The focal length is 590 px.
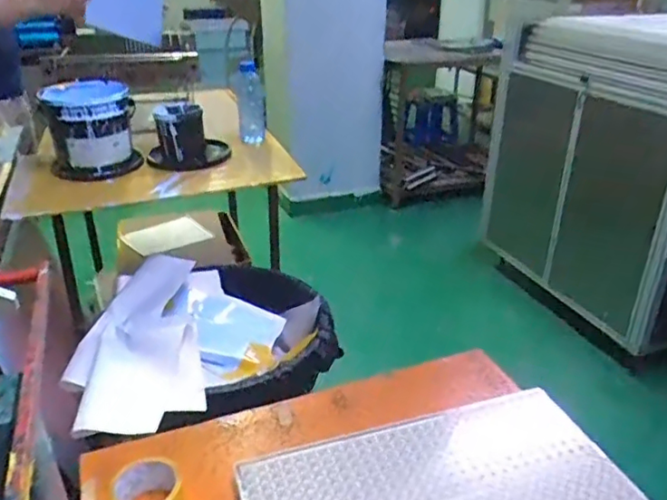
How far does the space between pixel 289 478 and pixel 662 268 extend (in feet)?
4.520

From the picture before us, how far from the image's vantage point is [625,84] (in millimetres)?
1627

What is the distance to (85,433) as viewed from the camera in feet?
3.373

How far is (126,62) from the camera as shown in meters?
1.800

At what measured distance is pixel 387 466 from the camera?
0.833 meters

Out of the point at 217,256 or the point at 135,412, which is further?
the point at 217,256

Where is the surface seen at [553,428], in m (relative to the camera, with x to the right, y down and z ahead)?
(0.327, 0.266, 0.870)

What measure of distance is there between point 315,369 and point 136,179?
2.127ft

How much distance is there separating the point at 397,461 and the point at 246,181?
80.9 centimetres

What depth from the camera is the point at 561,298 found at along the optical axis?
2129mm

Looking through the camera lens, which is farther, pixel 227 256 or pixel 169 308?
pixel 227 256

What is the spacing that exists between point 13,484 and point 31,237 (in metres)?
1.469

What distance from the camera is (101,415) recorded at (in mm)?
1087

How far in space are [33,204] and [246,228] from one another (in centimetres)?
119.0

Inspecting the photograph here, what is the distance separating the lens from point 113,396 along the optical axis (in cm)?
111.7

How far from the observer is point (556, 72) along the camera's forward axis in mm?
1937

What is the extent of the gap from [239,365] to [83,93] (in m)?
0.759

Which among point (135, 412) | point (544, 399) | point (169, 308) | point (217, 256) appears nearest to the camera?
point (544, 399)

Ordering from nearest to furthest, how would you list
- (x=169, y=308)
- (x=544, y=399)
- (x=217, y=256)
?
(x=544, y=399), (x=169, y=308), (x=217, y=256)

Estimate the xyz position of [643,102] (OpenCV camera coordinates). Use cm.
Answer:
(89.6, -42.5, 169.1)

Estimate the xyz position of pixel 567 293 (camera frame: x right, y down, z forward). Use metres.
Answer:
(0.833, 0.153, 2.083)

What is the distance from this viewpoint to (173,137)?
4.891 feet
